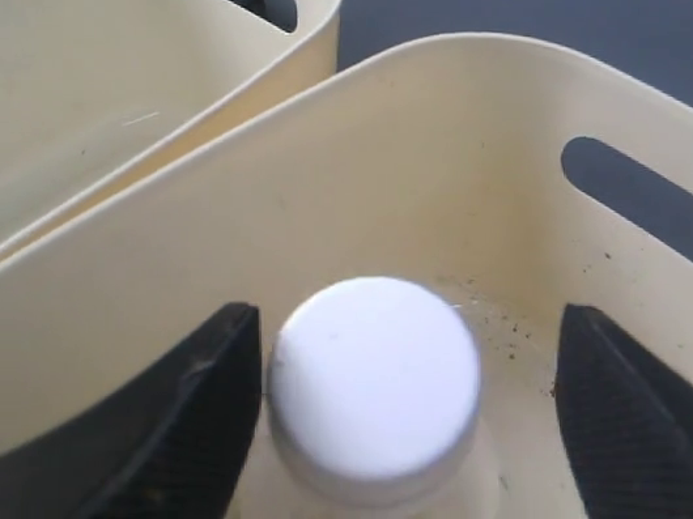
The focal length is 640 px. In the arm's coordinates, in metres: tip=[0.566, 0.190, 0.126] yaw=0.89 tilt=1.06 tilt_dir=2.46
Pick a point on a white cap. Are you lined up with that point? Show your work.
White cap: at (373, 382)
Spot straight below the gripper: (413, 355)
Gap right in the image ~ -0.008 m
Gap up in the image ~ -0.005 m
Image right, in the arm's axes = (cos(yaw), sin(yaw)) = (cos(0.89), sin(0.89)) = (0.629, 0.777)
Image up, in the arm's axes = (-sin(yaw), cos(yaw)) = (-0.777, 0.629)
Move = gap right * image right + gap up * image up = -0.008 * (0.629, 0.777) + (-0.005) * (-0.777, 0.629) = (-0.001, -0.009) m
New position = tip + move = (0.566, 0.190) + (-0.001, -0.009) = (0.565, 0.181) m
Distance to move = sqrt((-0.001)**2 + (-0.009)**2) = 0.009 m
Lined up (within 0.02 m)? 0.009 < 0.02, so yes
